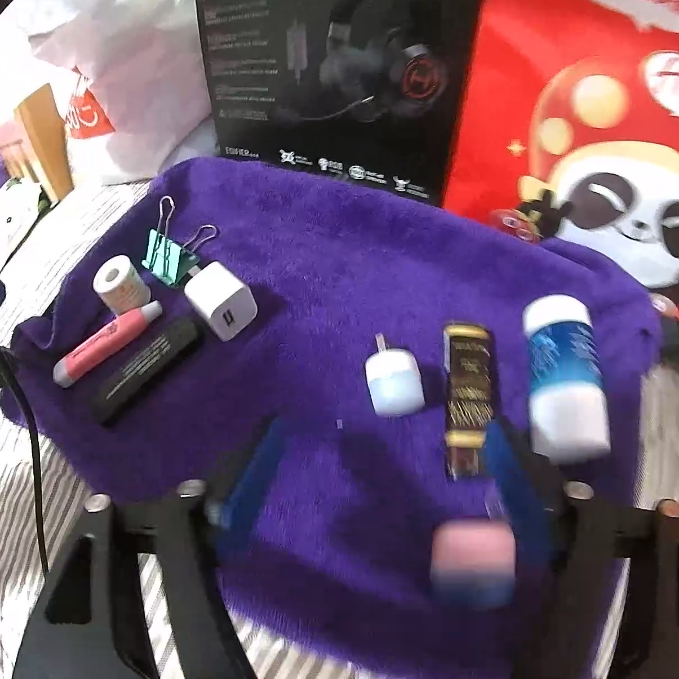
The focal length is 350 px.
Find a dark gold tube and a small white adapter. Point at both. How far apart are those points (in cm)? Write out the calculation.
Dark gold tube: at (467, 392), depth ≈ 15.3 cm
Small white adapter: at (394, 381), depth ≈ 14.4 cm
Difference in the image plane ≈ 3.4 cm
Depth difference = 15.3 - 14.4 = 0.9 cm
Straight-line distance = sqrt(difference in the image plane^2 + depth difference^2) = sqrt(3.4^2 + 0.9^2) = 3.5 cm
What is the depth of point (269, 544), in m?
0.120
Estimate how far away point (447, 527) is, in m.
0.119
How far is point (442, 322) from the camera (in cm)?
18.4
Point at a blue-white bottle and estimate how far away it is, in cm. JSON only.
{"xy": [564, 375], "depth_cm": 13.4}
